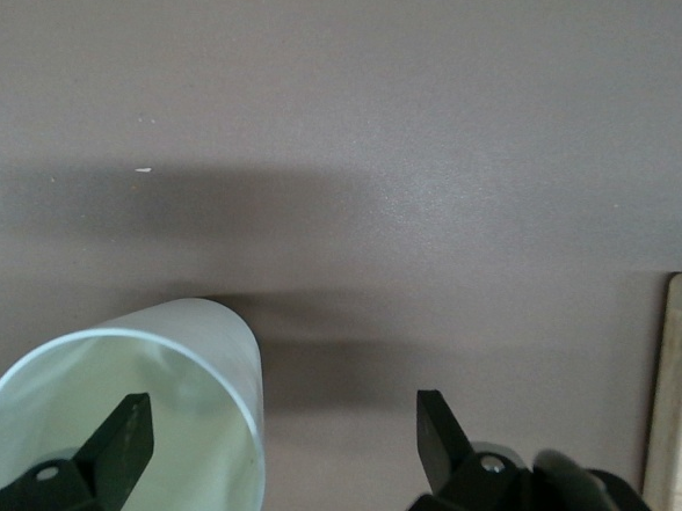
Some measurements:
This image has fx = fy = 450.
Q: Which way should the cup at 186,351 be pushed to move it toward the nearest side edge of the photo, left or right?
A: left
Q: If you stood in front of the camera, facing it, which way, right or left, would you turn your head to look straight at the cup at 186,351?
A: right
